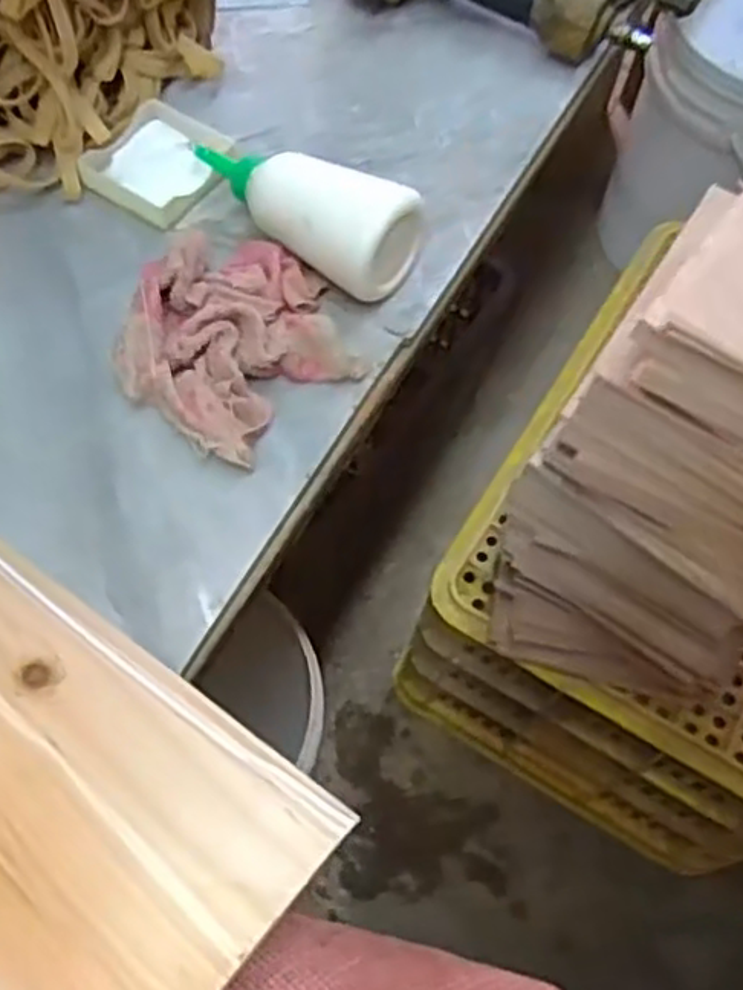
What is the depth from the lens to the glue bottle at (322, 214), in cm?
55.2
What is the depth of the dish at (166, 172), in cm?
59.5
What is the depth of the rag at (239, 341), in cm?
52.1
